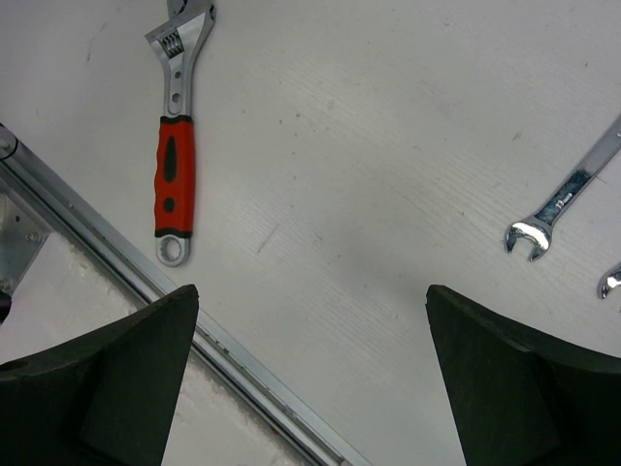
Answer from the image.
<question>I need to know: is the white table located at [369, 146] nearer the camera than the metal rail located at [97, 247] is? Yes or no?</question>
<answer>yes</answer>
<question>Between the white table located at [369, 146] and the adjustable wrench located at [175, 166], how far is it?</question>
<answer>approx. 167 mm</answer>
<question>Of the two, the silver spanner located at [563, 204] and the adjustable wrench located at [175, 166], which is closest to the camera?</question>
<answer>the silver spanner</answer>
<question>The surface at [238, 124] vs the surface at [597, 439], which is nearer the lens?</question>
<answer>the surface at [597, 439]</answer>
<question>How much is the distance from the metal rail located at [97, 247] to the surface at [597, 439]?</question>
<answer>approx. 402 mm</answer>
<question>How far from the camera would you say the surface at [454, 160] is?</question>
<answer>approx. 286 mm</answer>
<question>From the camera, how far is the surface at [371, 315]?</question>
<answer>approx. 300 mm</answer>
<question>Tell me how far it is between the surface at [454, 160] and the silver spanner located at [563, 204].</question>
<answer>approx. 80 mm</answer>
